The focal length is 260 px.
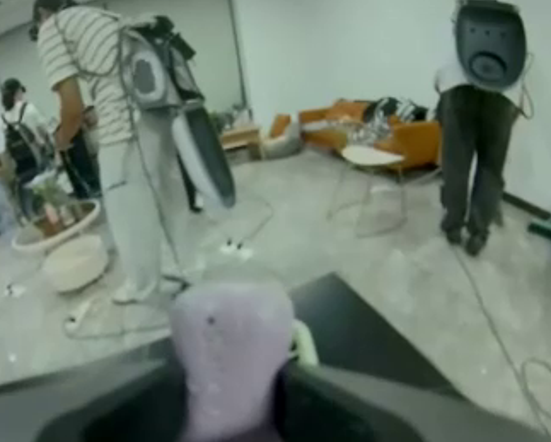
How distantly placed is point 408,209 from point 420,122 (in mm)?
1007

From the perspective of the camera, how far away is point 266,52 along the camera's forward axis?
364.4 cm

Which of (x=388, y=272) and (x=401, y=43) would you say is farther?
(x=401, y=43)

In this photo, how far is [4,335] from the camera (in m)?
0.965

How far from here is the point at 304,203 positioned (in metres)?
2.238

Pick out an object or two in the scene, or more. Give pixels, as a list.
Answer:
- soap (227, 391)

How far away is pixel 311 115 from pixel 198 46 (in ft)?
6.536

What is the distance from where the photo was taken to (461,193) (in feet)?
4.672

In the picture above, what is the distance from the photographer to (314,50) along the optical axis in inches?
144.82

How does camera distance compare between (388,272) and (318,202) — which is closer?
(388,272)

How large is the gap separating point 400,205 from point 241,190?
4.944ft

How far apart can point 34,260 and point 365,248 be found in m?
2.793

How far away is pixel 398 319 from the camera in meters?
1.118

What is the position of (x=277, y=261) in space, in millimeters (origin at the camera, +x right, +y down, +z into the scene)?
(14, 250, 1562)

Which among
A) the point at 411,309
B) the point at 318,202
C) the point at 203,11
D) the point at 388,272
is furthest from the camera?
the point at 203,11

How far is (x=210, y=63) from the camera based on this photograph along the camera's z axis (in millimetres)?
3592

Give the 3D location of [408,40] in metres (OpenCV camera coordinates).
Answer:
(1.478, -1.926, 2.380)

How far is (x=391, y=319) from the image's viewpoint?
1122mm
